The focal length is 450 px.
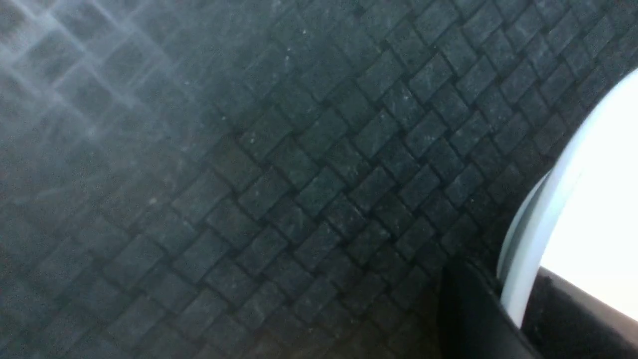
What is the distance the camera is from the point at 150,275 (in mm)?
104

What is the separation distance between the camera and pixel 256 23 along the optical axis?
0.101m

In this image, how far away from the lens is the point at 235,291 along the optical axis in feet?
0.365

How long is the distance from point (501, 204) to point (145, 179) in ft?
0.319

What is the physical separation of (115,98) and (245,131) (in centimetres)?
2.8

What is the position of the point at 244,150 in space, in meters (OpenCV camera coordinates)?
(-0.018, -0.008, 0.105)

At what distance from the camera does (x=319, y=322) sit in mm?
120

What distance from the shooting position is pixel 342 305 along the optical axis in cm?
12.2

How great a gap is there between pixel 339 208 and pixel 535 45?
7.1cm

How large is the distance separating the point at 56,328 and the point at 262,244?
49 millimetres

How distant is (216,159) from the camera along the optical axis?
0.341ft

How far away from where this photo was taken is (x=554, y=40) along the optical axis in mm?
127

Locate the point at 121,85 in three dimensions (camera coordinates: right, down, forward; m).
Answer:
(-0.042, -0.021, 0.095)

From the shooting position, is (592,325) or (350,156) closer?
(592,325)

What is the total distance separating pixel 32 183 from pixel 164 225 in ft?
0.090

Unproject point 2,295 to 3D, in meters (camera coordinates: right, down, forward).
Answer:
(-0.067, 0.023, 0.095)

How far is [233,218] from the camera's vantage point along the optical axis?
0.108m

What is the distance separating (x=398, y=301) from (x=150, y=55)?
0.089m

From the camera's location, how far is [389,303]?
126 mm
